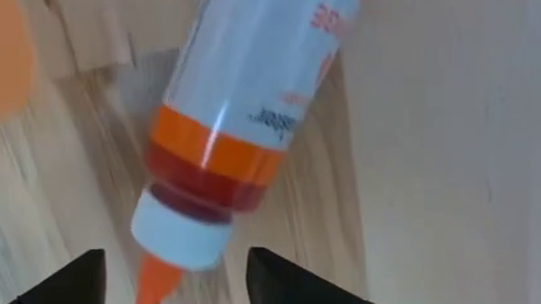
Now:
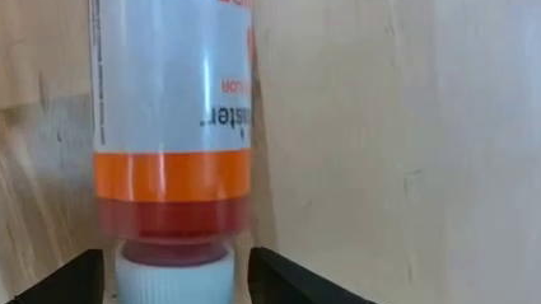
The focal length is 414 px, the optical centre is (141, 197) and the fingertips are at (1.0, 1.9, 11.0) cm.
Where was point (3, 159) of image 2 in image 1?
[102, 113]
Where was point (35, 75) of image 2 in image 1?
[125, 35]
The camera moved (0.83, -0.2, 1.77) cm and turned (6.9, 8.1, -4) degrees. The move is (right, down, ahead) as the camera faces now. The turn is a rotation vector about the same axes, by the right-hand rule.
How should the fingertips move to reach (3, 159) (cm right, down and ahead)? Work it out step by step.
Same point in image 1: (102, 113)
Lens distortion: small
Corrected for the turn = (102, 113) rotated by (-6.9, -8.1, 4) degrees = (47, 158)
Parallax in x = 47 - 3 = 44 px
Pixels from centre = 47 - 141 = -94 px
Depth = (focal length * move right - pixels from centre * move ahead) / parallax = (414 * 0.83 - (-94) * 1.77) / 44 = (343.62 - (-166.38)) / 44 = 510 / 44 = 11.6 cm
Right of the camera = (x - centre x) * depth / focal length = (3 - 141) * 11.6 / 414 = -3.9 cm
Down from the camera = (y - centre y) * depth / focal length = (159 - 197) * 11.6 / 414 = -1.1 cm
From the fingertips = (right, down, depth) - fingertips = (-3.9, -1.1, 11.6) - (1.0, 1.9, 11.0) = (-4.9, -3.0, 0.6) cm
Between the fingers? no
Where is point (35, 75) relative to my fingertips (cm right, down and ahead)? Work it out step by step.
Same point in image 1: (125, 35)
Lens distortion: small
Corrected for the turn = (125, 35) rotated by (-6.9, -8.1, 4) degrees = (77, 86)
Parallax in x = 77 - 35 = 42 px
Pixels from centre = 77 - 141 = -64 px
Depth = (focal length * move right - pixels from centre * move ahead) / parallax = (414 * 0.83 - (-64) * 1.77) / 42 = (343.62 - (-113.28)) / 42 = 456.9 / 42 = 10.9 cm
Right of the camera = (x - centre x) * depth / focal length = (35 - 141) * 10.9 / 414 = -2.8 cm
Down from the camera = (y - centre y) * depth / focal length = (75 - 197) * 10.9 / 414 = -3.2 cm
From the fingertips = (right, down, depth) - fingertips = (-2.8, -3.2, 10.9) - (1.0, 1.9, 11.0) = (-3.8, -5.1, -0.1) cm
Between the fingers? no
